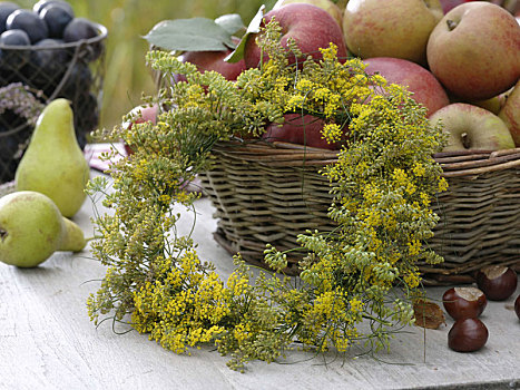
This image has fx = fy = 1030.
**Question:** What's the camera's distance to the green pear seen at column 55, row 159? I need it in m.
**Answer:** That's 0.892 meters.

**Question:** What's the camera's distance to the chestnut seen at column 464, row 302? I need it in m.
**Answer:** That's 0.710 meters.

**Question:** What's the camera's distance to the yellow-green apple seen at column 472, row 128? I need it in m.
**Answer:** That's 0.758 meters.

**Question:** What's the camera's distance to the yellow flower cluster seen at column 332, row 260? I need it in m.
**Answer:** That's 0.660 meters.

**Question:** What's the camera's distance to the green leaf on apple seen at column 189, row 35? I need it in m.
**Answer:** That's 0.827 meters.

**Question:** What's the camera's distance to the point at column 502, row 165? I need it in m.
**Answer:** That's 0.711 meters.

